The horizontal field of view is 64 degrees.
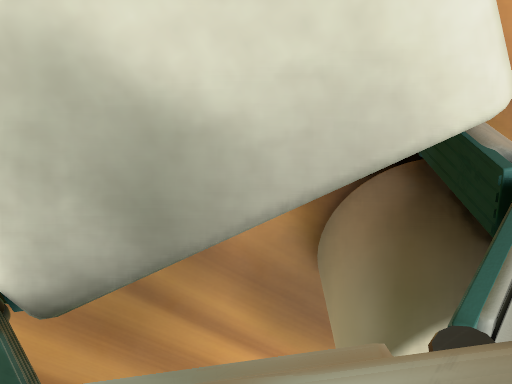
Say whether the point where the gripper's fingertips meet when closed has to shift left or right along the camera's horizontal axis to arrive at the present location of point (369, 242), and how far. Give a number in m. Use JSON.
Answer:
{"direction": "right", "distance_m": 0.048}

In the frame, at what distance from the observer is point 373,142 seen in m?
0.077

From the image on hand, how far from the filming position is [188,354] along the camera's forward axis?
24.8 centimetres

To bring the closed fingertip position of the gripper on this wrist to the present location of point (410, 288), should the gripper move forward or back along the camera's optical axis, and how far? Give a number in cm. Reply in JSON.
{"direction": "back", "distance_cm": 4.5}

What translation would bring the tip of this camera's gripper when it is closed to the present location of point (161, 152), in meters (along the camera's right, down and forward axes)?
(-0.012, 0.007, -0.094)

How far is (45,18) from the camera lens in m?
0.065

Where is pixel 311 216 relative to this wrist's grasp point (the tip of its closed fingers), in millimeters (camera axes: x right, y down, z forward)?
(32, 26, 24)

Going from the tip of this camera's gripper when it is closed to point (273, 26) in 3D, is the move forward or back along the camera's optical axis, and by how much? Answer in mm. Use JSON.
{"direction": "back", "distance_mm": 106}

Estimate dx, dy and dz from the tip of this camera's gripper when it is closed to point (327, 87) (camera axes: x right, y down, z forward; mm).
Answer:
(18, -4, -100)

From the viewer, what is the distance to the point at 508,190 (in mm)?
114

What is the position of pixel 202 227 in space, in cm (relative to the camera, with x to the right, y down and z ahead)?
(-1.1, 0.7, 8.7)

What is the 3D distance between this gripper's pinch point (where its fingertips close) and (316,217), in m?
0.050

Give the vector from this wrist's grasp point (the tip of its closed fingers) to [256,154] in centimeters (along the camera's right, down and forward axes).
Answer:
(0.6, 0.7, -9.4)

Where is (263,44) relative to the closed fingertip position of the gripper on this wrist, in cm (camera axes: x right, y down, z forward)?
(0.7, -1.0, -10.4)

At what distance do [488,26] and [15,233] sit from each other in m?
0.097

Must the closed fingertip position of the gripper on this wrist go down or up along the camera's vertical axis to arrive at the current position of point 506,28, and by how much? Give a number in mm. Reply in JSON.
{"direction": "up", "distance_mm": 46}

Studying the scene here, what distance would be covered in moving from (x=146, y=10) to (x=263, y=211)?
4.3cm

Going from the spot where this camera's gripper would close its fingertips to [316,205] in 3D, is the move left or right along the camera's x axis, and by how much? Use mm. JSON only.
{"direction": "right", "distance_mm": 34}

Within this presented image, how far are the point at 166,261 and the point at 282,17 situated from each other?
0.184 ft

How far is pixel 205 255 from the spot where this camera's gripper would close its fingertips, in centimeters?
6.1
